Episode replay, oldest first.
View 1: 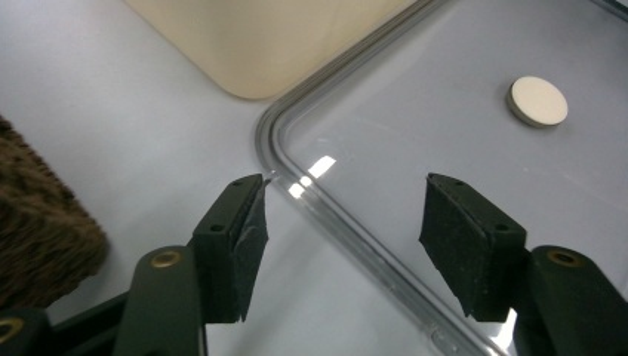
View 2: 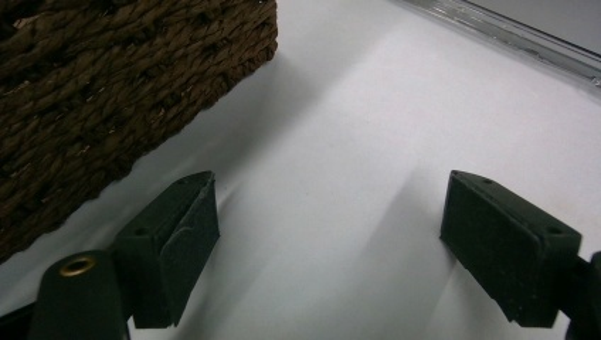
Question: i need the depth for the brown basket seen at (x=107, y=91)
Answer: 89 mm

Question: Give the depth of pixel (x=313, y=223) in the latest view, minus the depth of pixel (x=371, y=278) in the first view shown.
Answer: -39 mm

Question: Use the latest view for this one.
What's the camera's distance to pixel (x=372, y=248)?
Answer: 99 mm

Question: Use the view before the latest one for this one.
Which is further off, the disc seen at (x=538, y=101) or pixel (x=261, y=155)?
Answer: The disc seen at (x=538, y=101)

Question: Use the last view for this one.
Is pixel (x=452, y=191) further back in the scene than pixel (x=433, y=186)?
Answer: No

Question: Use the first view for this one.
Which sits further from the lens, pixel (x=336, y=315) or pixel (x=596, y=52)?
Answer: Pixel (x=596, y=52)

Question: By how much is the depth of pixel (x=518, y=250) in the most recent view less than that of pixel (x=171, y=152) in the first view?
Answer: 90 mm

